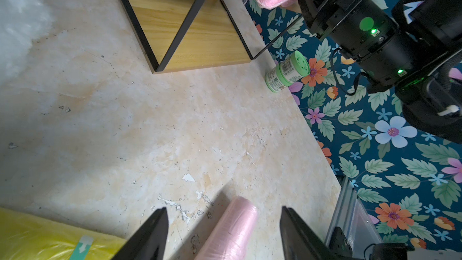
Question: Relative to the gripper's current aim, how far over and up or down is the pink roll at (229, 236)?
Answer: right 2 millimeters and down 148 millimeters

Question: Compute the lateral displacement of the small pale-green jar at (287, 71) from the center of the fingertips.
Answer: right 160 millimeters

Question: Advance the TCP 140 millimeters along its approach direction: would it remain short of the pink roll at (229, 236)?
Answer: no

